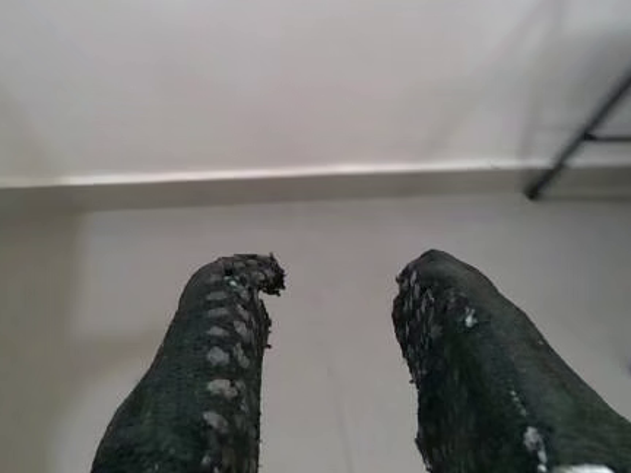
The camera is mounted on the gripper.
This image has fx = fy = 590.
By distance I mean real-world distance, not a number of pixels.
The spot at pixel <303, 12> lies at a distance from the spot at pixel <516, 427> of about 95.2 centimetres.
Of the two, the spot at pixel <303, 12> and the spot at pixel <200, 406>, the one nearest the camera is the spot at pixel <200, 406>.
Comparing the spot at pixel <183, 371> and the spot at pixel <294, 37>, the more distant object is the spot at pixel <294, 37>.
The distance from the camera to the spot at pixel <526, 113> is 116.2 centimetres.
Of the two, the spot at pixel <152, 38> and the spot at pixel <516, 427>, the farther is the spot at pixel <152, 38>.
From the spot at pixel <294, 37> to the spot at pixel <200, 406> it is 96.5 centimetres.
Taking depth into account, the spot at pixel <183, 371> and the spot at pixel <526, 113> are 120.3 centimetres apart.
